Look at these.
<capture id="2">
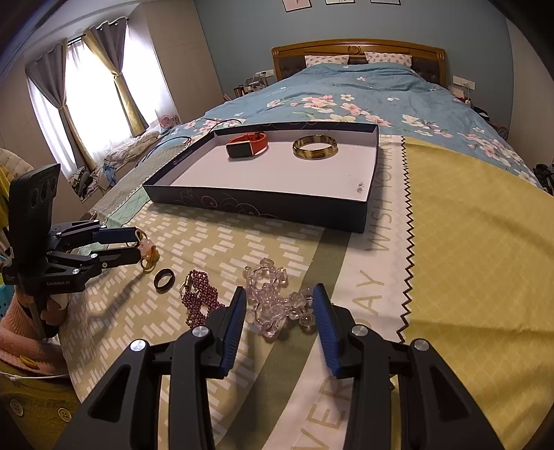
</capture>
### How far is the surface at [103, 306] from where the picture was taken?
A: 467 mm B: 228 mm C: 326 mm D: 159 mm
D

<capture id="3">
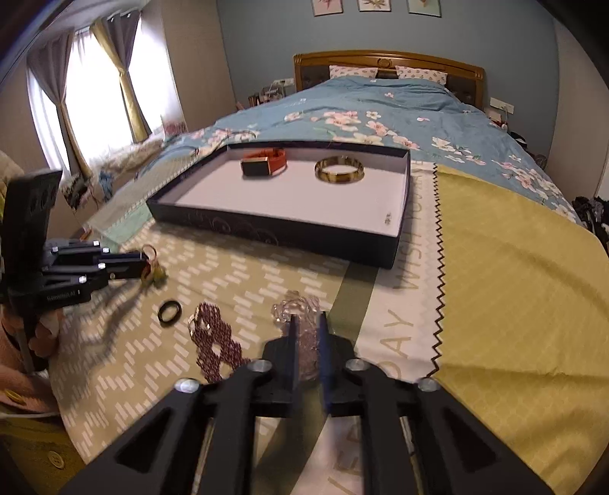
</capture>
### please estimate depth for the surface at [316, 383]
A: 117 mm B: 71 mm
A

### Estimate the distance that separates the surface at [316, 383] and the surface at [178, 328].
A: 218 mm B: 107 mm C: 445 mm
B

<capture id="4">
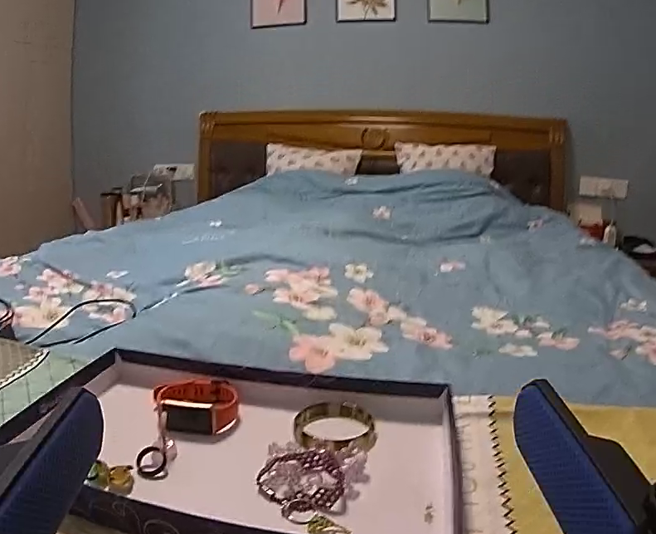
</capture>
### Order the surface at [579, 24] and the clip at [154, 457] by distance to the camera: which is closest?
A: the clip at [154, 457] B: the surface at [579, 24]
A

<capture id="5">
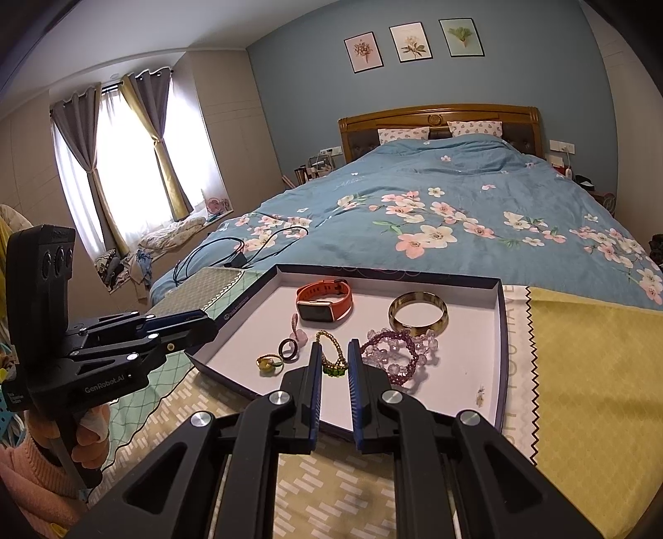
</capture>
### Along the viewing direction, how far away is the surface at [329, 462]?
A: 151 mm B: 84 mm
A

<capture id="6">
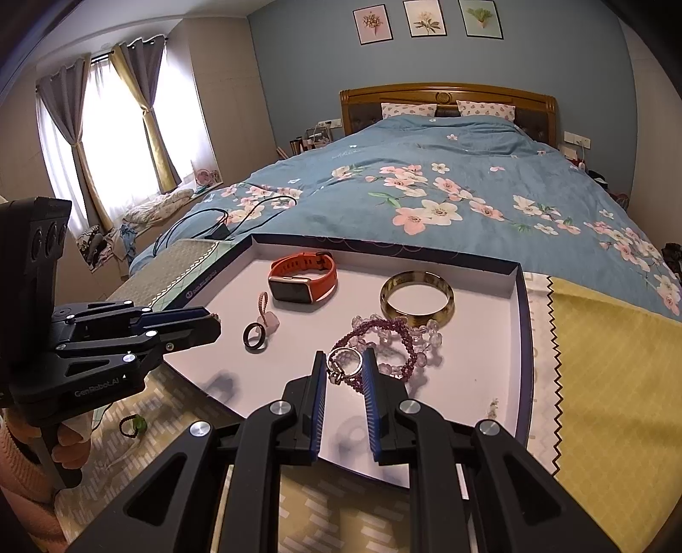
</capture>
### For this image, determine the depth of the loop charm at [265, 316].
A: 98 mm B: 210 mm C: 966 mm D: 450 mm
B

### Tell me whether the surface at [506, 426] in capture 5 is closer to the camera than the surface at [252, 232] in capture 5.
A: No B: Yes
B

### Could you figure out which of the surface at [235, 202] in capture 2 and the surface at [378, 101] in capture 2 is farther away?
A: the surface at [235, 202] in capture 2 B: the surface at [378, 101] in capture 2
B

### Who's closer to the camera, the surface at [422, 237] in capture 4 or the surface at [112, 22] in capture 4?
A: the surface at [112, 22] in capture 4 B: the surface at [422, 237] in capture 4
B

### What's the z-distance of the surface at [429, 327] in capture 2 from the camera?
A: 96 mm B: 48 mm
A

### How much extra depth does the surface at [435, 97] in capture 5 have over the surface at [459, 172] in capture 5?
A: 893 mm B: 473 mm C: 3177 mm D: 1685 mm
B

